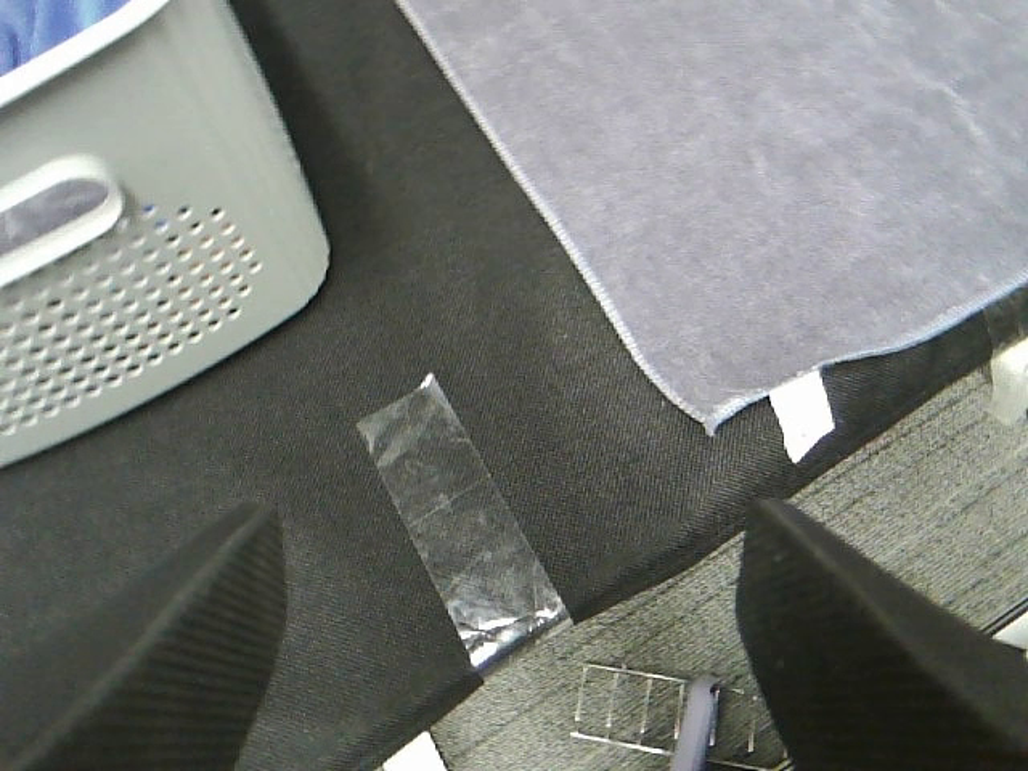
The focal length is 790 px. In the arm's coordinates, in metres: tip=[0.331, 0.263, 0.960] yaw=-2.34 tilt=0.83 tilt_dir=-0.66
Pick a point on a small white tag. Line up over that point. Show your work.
Small white tag: at (800, 405)
Where the gripper would land: (582, 720)
Offset right in the image ≈ 0.112 m
Offset up in the image ≈ 0.114 m
Image right, in the arm's axes = (cos(yaw), sin(yaw)) = (cos(-2.34), sin(-2.34)) = (-0.696, -0.718)
Image up, in the arm's axes = (-sin(yaw), cos(yaw)) = (0.718, -0.696)
Move = offset right · image right + offset up · image up = 0.112 · (-0.696, -0.718) + 0.114 · (0.718, -0.696) = (0.004, -0.160) m
Target = tip + move = (0.331, 0.263) + (0.004, -0.160) = (0.335, 0.103) m
Distance to move = √(0.004² + (-0.160)²) = 0.160 m
Lined up already (within 0.02 m)? 0.160 ≥ 0.02, so no
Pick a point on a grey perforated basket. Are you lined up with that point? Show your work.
Grey perforated basket: at (209, 252)
Where the gripper would land: (582, 720)
Offset right in the image ≈ -0.146 m
Offset up in the image ≈ 0.164 m
Image right, in the arm's axes = (cos(yaw), sin(yaw)) = (cos(-2.34), sin(-2.34)) = (-0.696, -0.718)
Image up, in the arm's axes = (-sin(yaw), cos(yaw)) = (0.718, -0.696)
Move = offset right · image right + offset up · image up = -0.146 · (-0.696, -0.718) + 0.164 · (0.718, -0.696) = (0.219, -0.009) m
Target = tip + move = (0.331, 0.263) + (0.219, -0.009) = (0.550, 0.254) m
Distance to move = √(0.219² + (-0.009)²) = 0.219 m
Lined up (within 0.02 m)? 0.219 ≥ 0.02, so no
